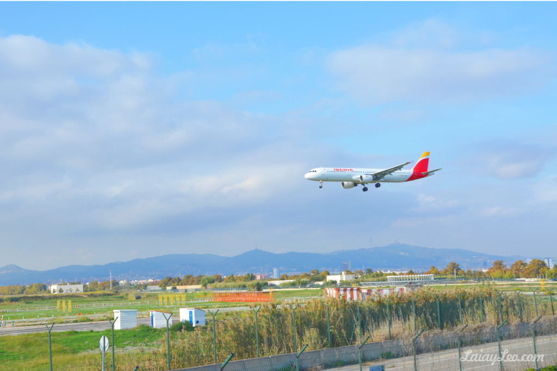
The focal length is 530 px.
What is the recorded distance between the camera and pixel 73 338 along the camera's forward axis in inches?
1399

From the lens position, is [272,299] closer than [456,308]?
No

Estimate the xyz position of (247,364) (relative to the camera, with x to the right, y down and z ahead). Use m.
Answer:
(-1.15, 6.57, 19.41)

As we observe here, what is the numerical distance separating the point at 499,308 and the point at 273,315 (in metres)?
15.2

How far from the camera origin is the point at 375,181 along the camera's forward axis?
211ft

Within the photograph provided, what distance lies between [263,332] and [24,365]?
12.0 m

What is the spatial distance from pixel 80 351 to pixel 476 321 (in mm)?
21764

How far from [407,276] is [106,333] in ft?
158

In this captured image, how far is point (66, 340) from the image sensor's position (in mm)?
33906

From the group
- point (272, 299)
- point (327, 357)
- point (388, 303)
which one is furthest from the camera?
point (272, 299)

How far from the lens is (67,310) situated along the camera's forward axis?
70188mm

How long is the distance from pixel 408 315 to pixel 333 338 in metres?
4.96

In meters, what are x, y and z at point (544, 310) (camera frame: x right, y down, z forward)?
(16.27, 7.64, 32.28)

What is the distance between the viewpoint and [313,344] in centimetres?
2245

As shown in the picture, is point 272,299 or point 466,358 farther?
point 272,299

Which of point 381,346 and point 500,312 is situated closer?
point 381,346

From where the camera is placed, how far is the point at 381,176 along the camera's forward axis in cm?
6431

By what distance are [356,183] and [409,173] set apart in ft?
32.4

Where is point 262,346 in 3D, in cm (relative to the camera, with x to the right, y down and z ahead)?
(-62, 648, 2128)

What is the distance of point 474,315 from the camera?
29.6m

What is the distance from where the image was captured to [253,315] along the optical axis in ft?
73.0

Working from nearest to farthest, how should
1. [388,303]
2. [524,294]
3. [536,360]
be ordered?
1. [536,360]
2. [388,303]
3. [524,294]

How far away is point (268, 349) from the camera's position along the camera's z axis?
2148cm
